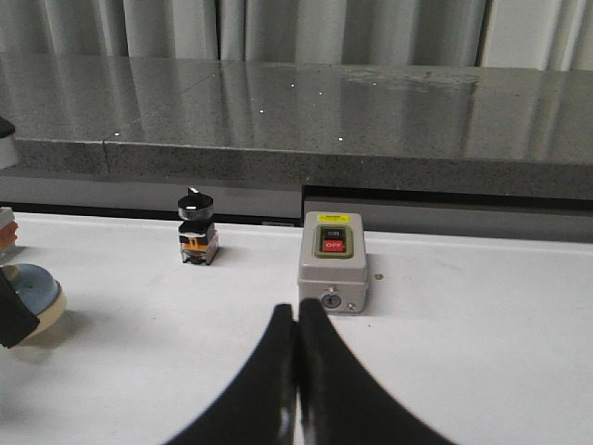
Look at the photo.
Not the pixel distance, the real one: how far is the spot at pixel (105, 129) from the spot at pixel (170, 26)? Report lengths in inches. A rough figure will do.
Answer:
Approximately 24 inches.
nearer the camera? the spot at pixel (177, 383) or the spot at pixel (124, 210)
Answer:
Closer: the spot at pixel (177, 383)
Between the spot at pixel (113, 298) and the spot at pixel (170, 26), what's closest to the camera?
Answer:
That would be the spot at pixel (113, 298).
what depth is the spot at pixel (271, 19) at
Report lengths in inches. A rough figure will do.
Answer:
Approximately 40 inches.
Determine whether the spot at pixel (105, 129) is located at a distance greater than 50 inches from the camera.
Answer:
no
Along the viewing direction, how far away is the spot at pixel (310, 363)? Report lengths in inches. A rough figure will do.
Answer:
Roughly 3 inches.
